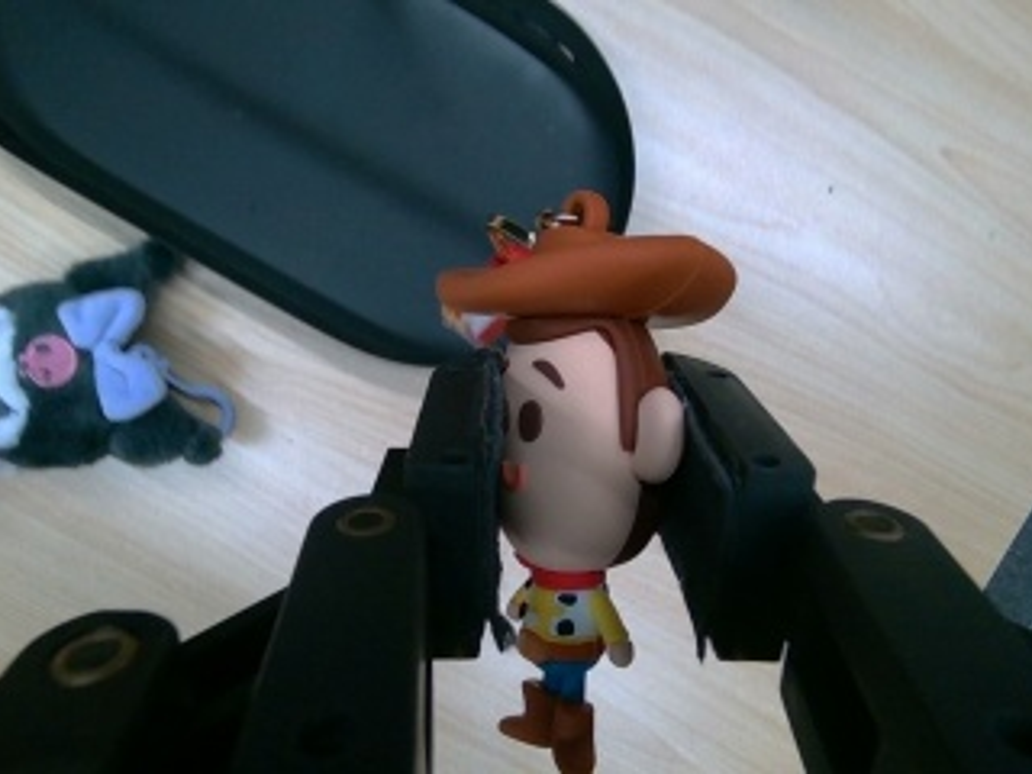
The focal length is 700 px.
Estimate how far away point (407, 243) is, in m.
0.296
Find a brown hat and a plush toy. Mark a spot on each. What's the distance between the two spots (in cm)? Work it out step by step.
Brown hat: pixel (595, 272), depth ≈ 9.0 cm
Plush toy: pixel (49, 395), depth ≈ 25.1 cm
Gap across the image ≈ 18.0 cm
Depth gap = 25.1 - 9.0 = 16.1 cm
Distance = √(gap across the image² + depth gap²) = √(18.0² + 16.1²) = 24.1 cm
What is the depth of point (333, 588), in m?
0.062
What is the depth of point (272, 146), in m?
0.291
